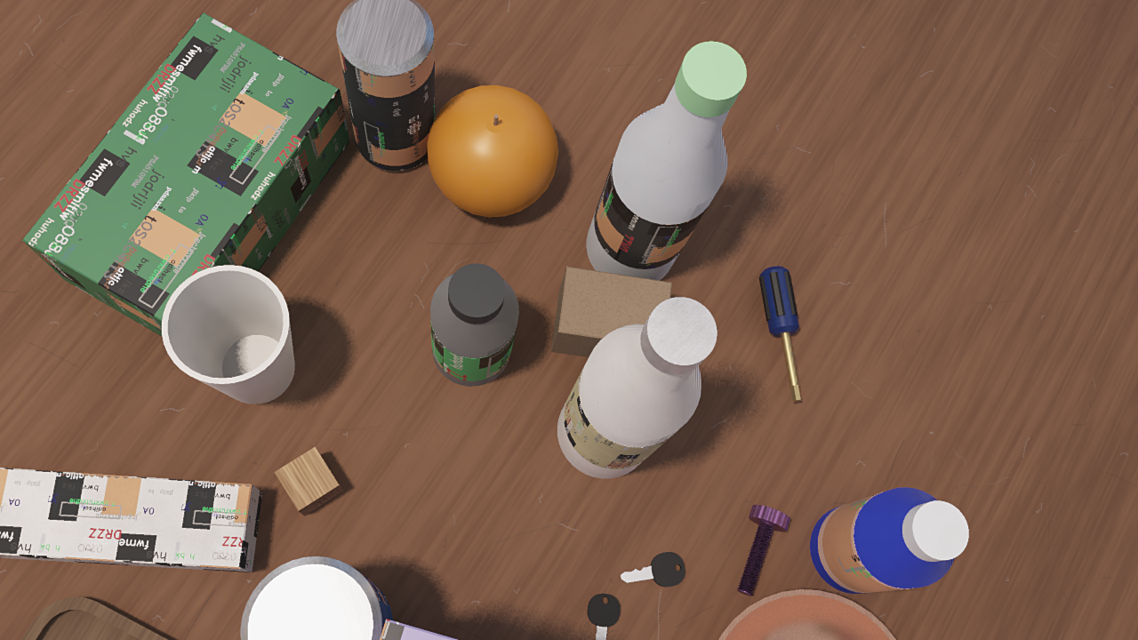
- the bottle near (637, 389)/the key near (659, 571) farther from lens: the key
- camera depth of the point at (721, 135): 54.9 cm
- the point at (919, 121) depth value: 76.1 cm
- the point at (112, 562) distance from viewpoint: 59.3 cm
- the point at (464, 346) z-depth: 58.8 cm
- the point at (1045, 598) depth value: 67.3 cm
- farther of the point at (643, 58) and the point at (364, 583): the point at (643, 58)
